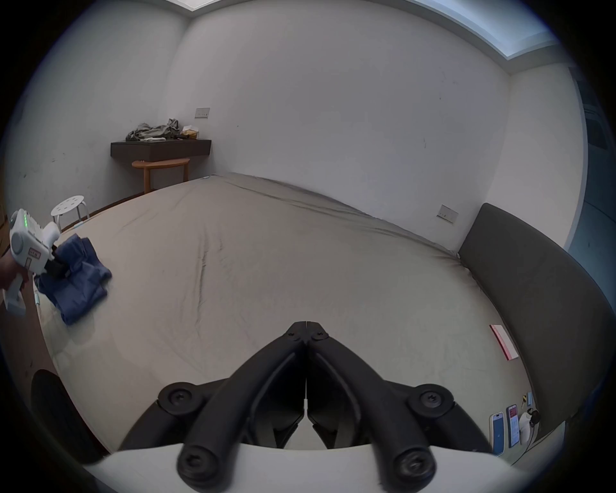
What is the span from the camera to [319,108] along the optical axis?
1016 mm

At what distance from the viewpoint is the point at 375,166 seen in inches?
43.93

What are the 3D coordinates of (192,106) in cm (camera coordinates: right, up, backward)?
(-106.5, 130.0, -112.0)

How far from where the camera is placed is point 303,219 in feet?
2.809

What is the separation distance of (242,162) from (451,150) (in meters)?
1.596

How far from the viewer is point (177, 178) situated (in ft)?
4.689

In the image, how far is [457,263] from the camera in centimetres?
100.9

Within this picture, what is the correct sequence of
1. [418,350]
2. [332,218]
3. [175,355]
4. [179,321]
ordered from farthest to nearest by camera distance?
1. [332,218]
2. [418,350]
3. [179,321]
4. [175,355]

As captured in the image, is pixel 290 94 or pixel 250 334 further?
pixel 290 94

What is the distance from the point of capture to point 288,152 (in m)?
1.205

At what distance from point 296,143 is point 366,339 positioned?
49.32 inches

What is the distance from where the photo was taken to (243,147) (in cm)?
125.1

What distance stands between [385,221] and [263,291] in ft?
3.619

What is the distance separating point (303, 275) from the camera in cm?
51.1

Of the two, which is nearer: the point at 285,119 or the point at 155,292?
the point at 155,292

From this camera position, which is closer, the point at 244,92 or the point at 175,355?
the point at 175,355

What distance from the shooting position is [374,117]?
0.963 meters

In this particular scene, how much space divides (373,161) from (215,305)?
1.220 metres

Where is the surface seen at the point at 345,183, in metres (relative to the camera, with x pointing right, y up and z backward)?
(0.265, 0.445, -1.220)

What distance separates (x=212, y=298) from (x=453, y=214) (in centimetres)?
155.9

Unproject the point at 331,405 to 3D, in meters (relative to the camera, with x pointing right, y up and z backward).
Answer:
(0.011, -0.072, -0.061)

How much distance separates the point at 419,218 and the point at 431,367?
3.743 feet

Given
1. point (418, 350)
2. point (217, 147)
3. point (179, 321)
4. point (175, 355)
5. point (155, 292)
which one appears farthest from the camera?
point (217, 147)
